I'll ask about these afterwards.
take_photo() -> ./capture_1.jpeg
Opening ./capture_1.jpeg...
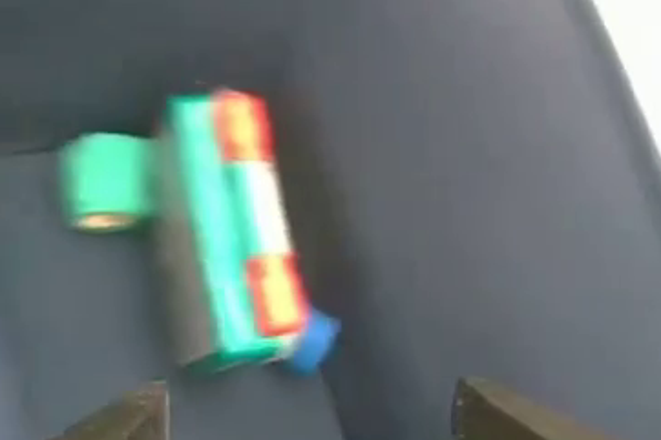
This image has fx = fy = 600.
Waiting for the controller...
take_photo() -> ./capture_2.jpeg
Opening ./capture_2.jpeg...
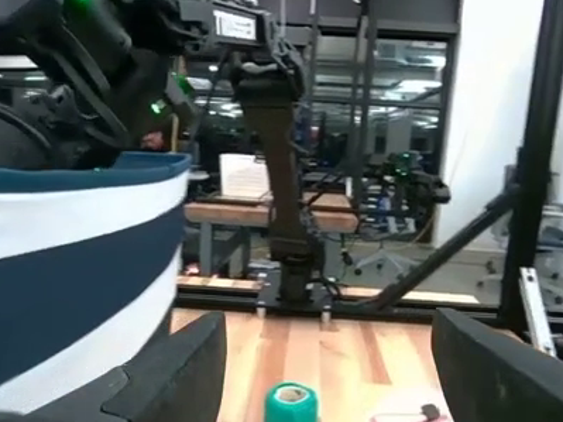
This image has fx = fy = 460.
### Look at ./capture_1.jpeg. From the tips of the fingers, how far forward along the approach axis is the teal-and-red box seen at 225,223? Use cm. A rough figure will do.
approx. 21 cm

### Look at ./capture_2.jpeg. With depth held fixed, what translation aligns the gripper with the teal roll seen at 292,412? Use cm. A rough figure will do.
left by 1 cm and down by 22 cm

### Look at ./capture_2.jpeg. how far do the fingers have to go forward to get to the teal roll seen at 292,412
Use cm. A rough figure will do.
approx. 24 cm

